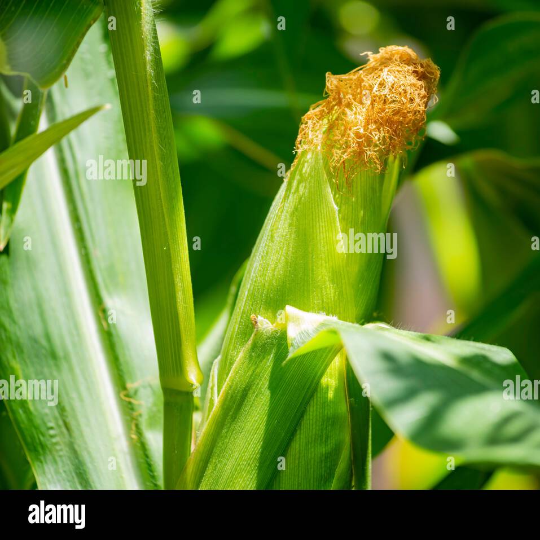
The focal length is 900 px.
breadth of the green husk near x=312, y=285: 0.06 meters
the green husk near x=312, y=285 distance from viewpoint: 0.42 meters
